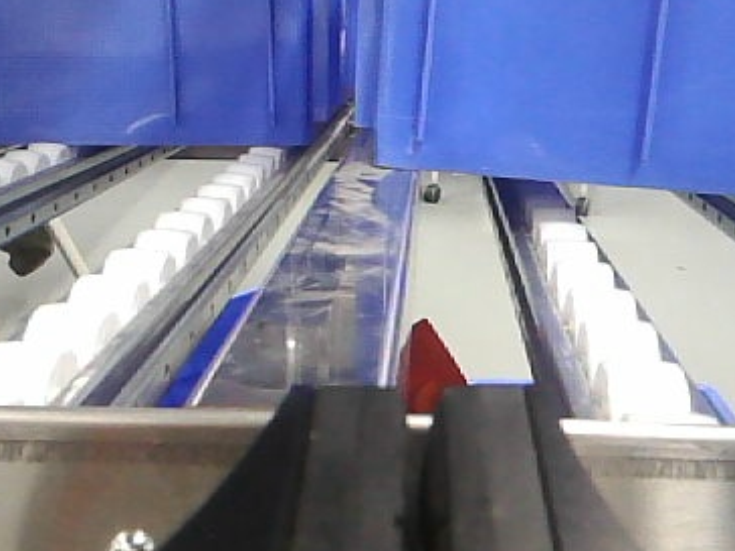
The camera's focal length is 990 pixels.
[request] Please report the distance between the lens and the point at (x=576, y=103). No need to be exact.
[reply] approx. 45 cm
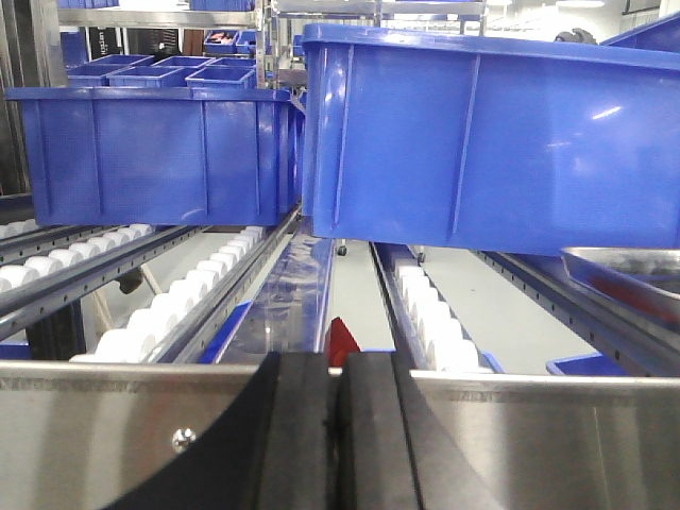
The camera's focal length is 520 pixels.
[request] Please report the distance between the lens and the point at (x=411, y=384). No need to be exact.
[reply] approx. 10 cm
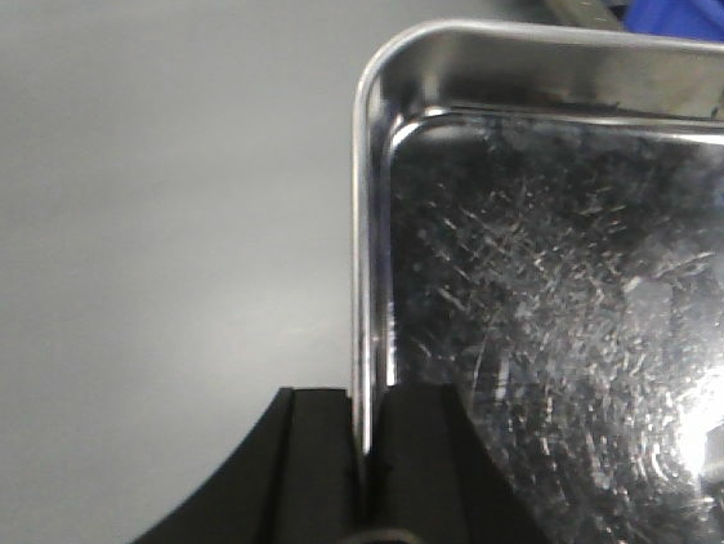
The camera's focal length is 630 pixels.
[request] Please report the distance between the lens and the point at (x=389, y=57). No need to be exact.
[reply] approx. 17 cm
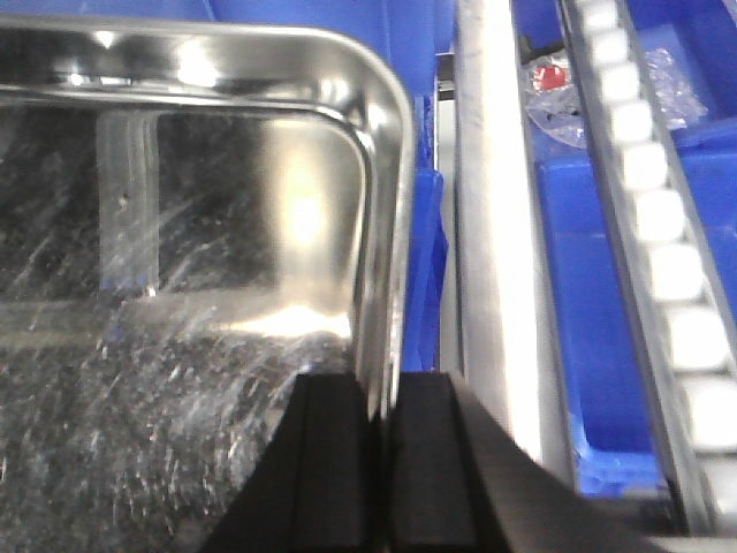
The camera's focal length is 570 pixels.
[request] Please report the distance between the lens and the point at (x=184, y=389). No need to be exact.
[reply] approx. 16 cm
